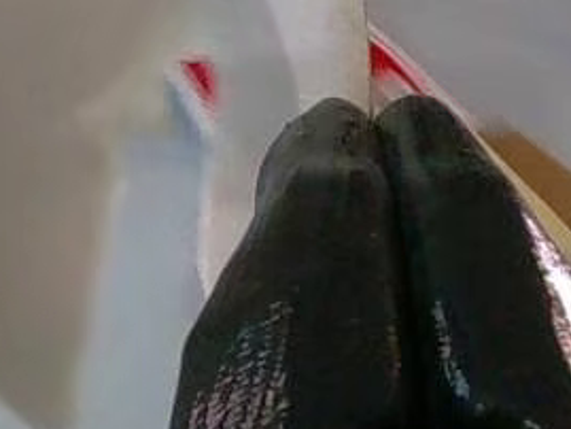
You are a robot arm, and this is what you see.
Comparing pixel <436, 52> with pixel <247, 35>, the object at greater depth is pixel <436, 52>.
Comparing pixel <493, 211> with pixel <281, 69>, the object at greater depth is pixel <281, 69>.
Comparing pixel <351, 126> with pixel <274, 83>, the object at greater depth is pixel <274, 83>.
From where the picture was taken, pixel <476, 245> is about 7 centimeters away.
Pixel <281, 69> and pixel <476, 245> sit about 7 centimeters from each other.
